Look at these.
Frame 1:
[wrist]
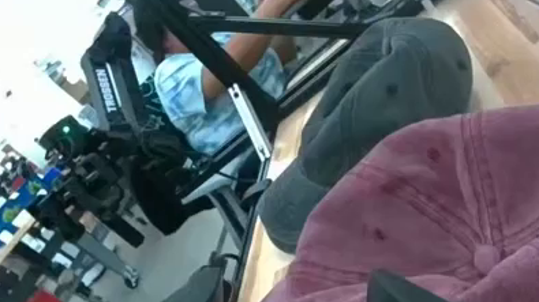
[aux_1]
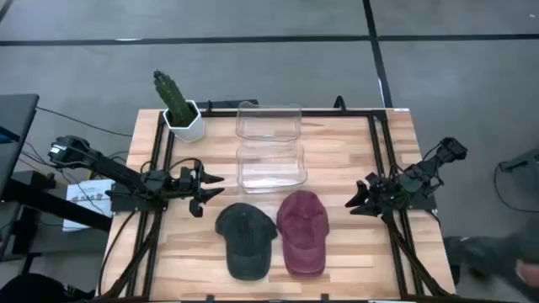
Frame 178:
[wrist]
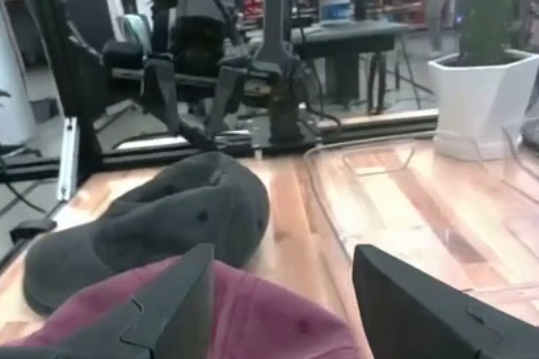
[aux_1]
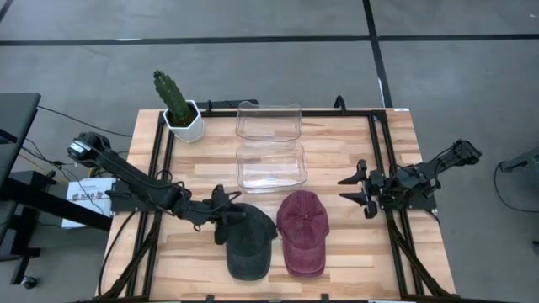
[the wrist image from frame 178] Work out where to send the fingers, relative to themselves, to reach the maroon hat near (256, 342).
Left by 0.1 inches / down by 5.2 inches / forward by 4.8 inches
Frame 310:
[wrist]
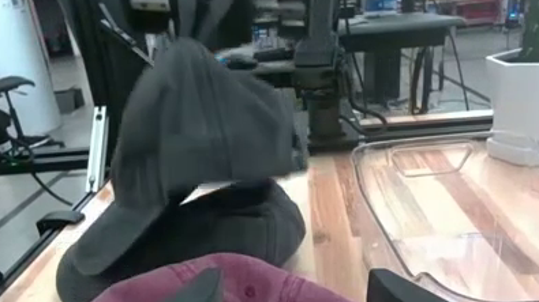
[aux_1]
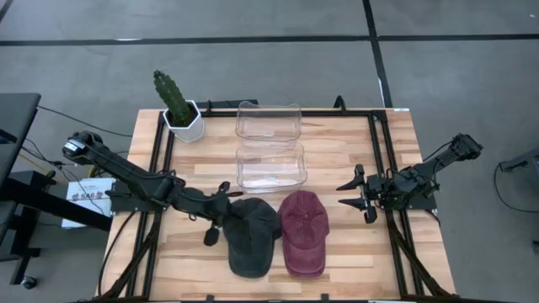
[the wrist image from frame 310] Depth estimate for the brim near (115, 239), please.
Around 15.4 inches
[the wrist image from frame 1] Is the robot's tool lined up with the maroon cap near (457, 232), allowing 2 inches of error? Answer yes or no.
No
